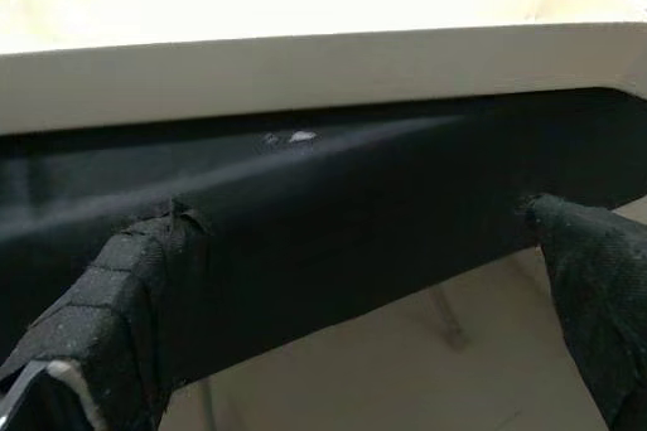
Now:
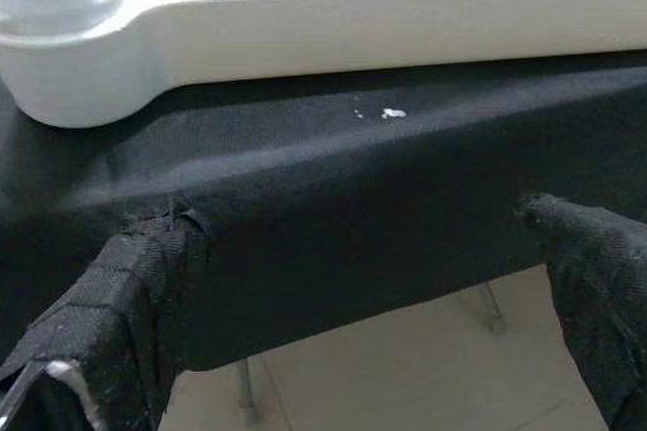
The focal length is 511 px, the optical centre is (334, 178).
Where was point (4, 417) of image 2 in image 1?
on the gripper
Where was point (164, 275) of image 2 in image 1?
on the gripper
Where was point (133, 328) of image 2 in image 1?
on the gripper
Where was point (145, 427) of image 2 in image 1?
on the gripper
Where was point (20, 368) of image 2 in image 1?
on the gripper
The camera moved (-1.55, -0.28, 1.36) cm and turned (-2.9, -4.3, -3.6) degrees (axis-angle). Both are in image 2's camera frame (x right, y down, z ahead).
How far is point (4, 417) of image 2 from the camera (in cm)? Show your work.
Same point in image 1: it moves with the camera, so can't triangulate
Depth by eye: about 5.5 cm
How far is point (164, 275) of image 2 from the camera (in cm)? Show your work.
Same point in image 1: it moves with the camera, so can't triangulate
Depth by eye: about 8.1 cm
